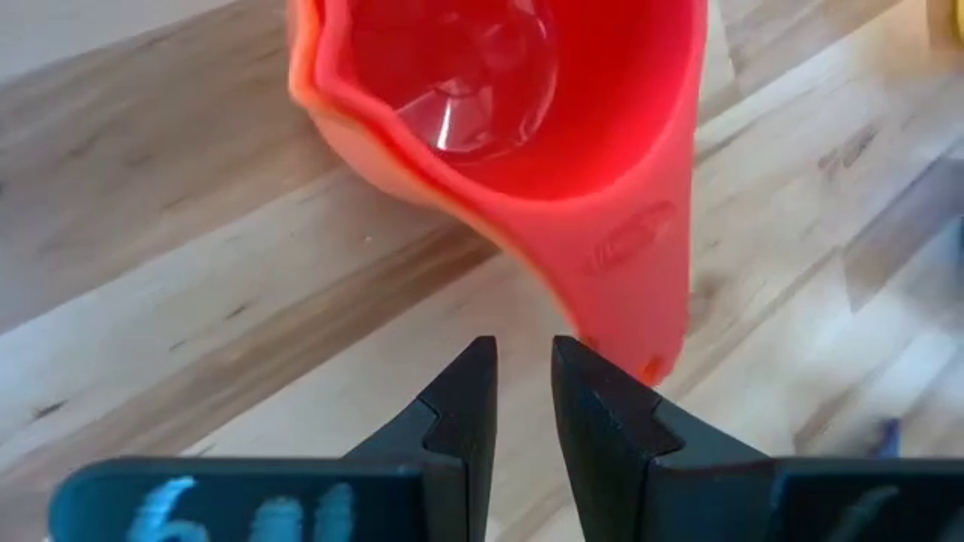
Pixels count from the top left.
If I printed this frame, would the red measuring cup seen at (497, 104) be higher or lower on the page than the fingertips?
The red measuring cup seen at (497, 104) is higher in the frame.

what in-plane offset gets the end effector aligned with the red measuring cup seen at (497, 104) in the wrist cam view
Left by 1 centimeter; up by 5 centimeters.

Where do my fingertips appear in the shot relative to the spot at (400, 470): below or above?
The fingertips appear above the spot at (400, 470) in the shot.

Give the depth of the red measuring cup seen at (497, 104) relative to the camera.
Approximately 14 centimeters.

